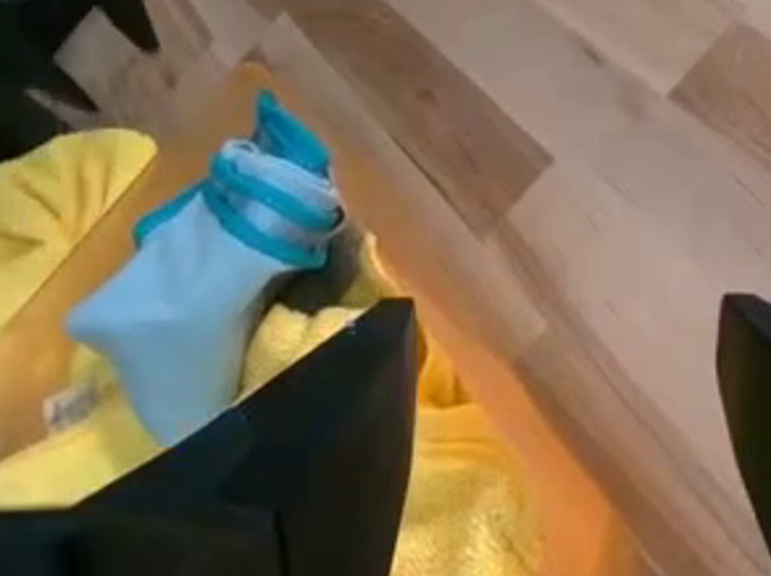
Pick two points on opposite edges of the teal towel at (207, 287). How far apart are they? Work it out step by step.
Physical span ~ 10.7 cm
Endpoints: (122, 380), (327, 158)
Span in pixels = sqrt((327 - 122)**2 + (380 - 158)**2) = 302 px
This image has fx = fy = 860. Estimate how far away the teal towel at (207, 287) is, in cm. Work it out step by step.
Depth = focal length * physical span / span in pixels = 860 * 10.7 / 302 = 30.5 cm
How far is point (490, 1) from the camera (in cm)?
40.1
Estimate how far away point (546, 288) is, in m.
0.314
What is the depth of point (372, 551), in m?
0.082
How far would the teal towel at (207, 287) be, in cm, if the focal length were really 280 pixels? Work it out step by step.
Depth = focal length * physical span / span in pixels = 280 * 10.7 / 302 = 9.9 cm
